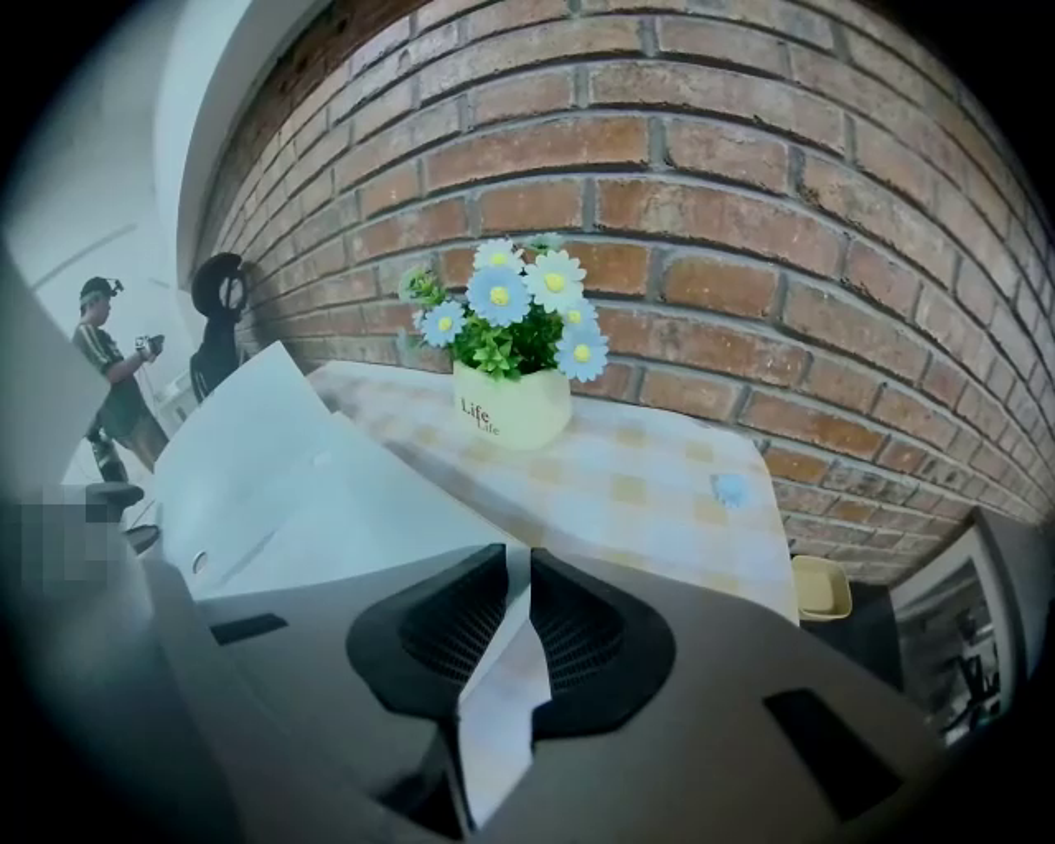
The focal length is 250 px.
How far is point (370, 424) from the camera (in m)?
0.300
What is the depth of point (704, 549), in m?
0.152
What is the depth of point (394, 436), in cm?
27.9
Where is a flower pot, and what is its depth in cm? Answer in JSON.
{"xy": [521, 414], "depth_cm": 22.2}
